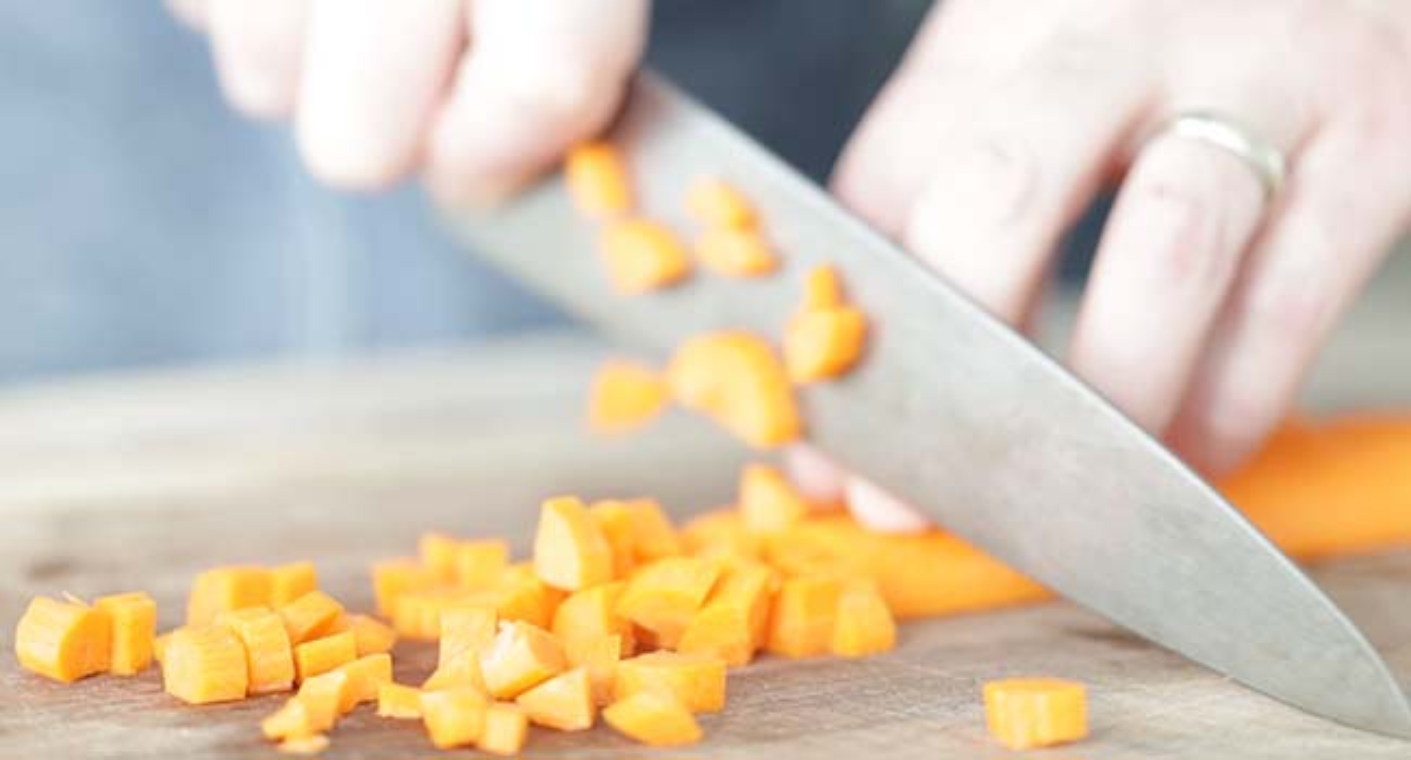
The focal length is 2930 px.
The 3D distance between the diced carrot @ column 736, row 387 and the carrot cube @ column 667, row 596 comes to 7.4 centimetres.
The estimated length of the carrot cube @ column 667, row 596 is 1.7 centimetres.
